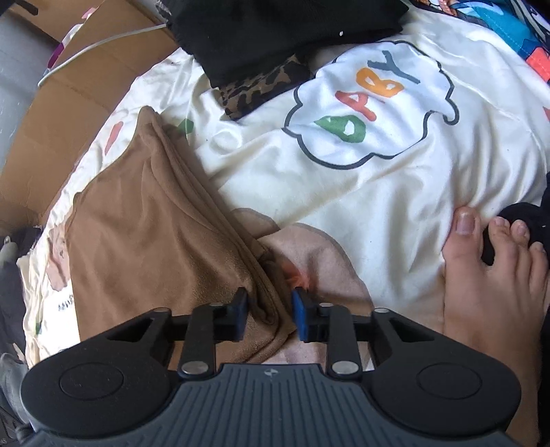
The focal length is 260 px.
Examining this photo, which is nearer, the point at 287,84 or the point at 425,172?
the point at 425,172

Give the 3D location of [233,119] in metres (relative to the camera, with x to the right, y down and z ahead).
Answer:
(-0.041, -0.112, 0.231)

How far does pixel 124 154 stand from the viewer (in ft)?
0.97

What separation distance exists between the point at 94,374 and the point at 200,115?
0.27 m

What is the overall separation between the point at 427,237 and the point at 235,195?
14.7cm

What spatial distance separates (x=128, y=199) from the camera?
0.843ft

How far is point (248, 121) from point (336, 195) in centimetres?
11.3

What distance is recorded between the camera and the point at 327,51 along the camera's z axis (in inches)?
8.22

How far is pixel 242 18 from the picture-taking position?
0.611ft

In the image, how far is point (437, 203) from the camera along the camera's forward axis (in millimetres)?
136

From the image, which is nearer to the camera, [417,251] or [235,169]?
[417,251]

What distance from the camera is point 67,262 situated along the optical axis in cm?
35.6

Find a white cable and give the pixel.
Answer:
[103, 41]

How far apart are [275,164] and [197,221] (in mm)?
75

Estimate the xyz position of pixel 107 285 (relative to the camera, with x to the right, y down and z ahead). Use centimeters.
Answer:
(-18.4, 5.5, 23.3)

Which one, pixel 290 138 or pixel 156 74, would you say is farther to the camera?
pixel 156 74

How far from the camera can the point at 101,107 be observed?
44.0cm

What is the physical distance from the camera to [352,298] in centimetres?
13.9
